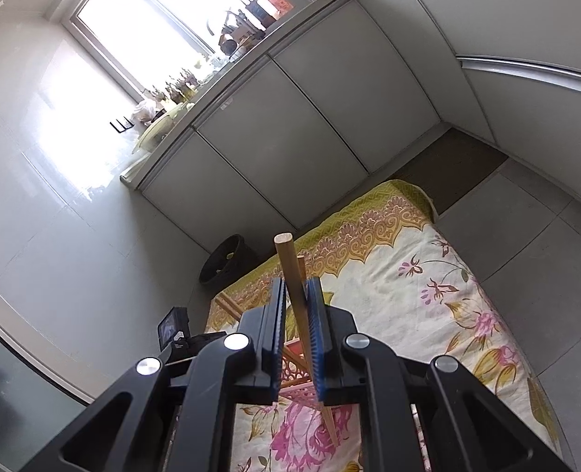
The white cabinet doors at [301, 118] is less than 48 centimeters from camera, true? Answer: No
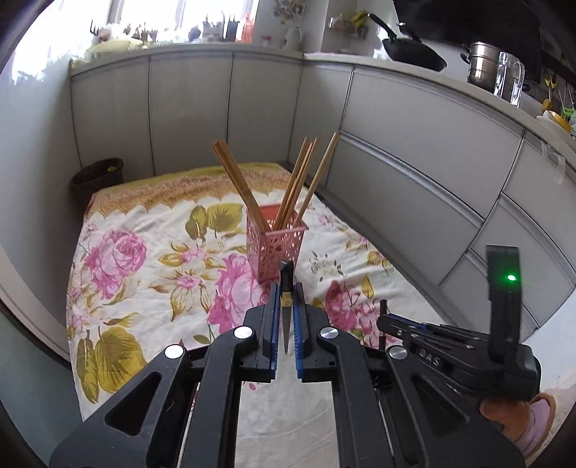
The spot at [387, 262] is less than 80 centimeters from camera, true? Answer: Yes
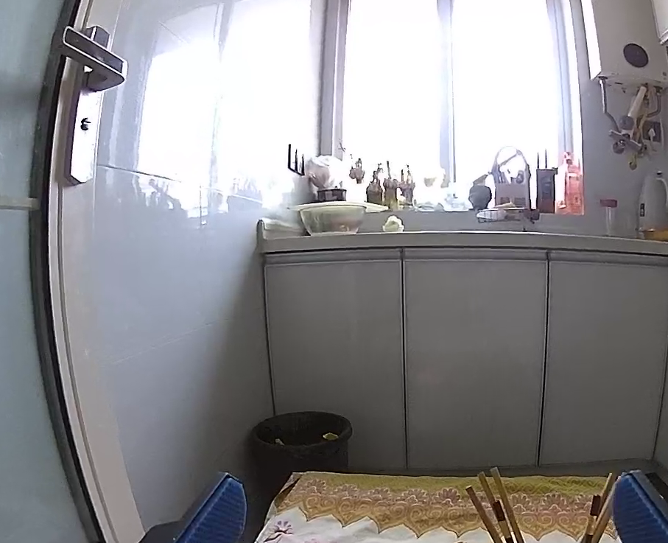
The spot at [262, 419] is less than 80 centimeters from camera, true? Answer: No
